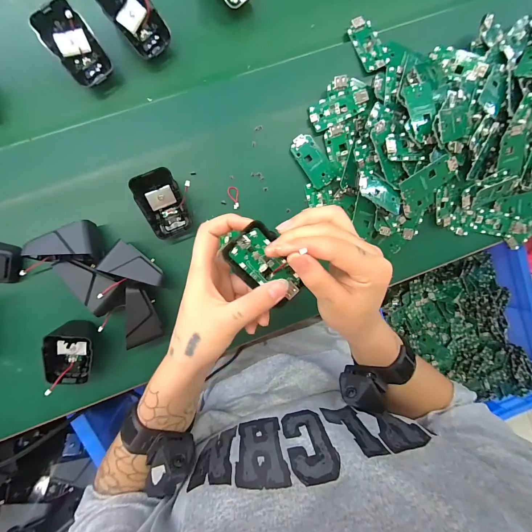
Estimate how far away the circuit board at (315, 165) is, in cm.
34.1
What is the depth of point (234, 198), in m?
0.332
